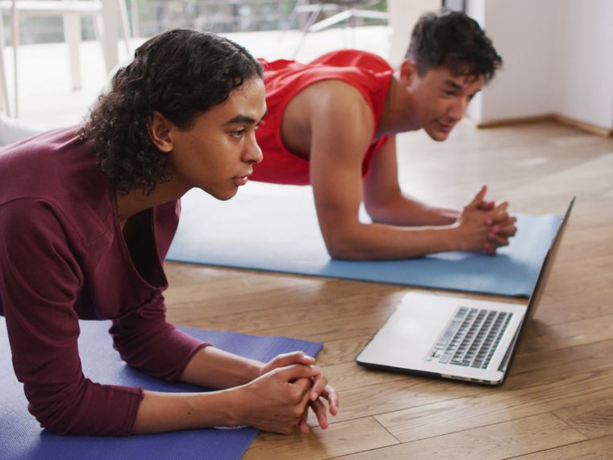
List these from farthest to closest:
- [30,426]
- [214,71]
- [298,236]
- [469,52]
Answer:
1. [298,236]
2. [469,52]
3. [30,426]
4. [214,71]

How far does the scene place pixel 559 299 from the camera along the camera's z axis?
6.16ft

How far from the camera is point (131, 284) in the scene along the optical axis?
1.32 m

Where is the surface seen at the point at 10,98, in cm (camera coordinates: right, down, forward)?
(-144, -64, 429)

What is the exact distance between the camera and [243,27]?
5.12m

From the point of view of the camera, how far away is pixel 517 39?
3636mm

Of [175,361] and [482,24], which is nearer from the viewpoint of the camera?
[175,361]

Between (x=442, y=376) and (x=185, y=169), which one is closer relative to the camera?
(x=185, y=169)

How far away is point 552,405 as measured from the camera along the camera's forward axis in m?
1.44

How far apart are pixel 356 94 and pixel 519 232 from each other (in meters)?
0.61

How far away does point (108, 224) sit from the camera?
3.95 feet

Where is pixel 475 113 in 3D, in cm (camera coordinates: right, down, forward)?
(70, -48, 373)

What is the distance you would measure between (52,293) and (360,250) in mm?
1028

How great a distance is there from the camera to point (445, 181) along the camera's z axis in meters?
2.83

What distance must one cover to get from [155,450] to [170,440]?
3cm

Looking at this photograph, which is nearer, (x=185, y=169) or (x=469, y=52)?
(x=185, y=169)

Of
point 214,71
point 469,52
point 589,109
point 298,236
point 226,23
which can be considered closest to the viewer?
point 214,71

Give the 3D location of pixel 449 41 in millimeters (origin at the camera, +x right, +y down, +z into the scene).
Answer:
(302, -398, 1909)

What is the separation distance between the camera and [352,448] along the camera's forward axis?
1.32 m

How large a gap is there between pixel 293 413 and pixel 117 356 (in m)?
0.45

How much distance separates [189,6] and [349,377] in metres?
3.81

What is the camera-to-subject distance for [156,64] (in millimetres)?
1133

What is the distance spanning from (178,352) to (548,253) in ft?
2.10
